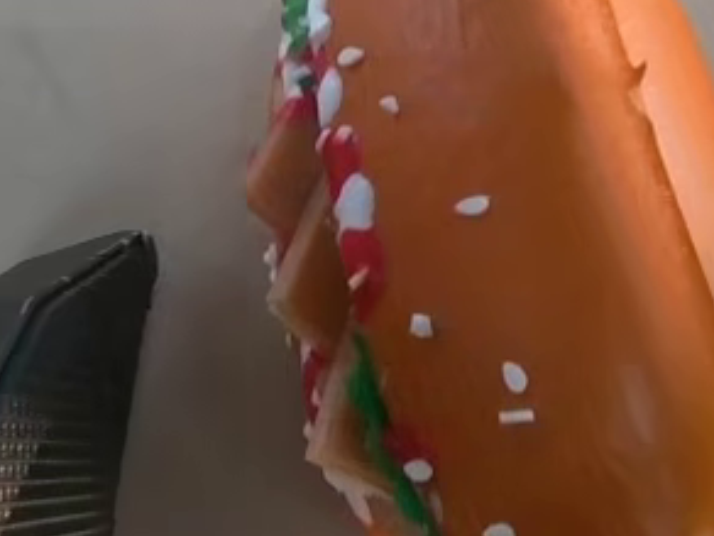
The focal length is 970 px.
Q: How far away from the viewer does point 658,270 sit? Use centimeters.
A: 8 centimeters
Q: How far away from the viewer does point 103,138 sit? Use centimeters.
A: 12 centimeters
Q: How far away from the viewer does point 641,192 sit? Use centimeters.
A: 8 centimeters
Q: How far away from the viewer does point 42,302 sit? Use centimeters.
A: 8 centimeters
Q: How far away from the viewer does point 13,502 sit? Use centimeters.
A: 7 centimeters
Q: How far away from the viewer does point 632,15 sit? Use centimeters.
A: 9 centimeters
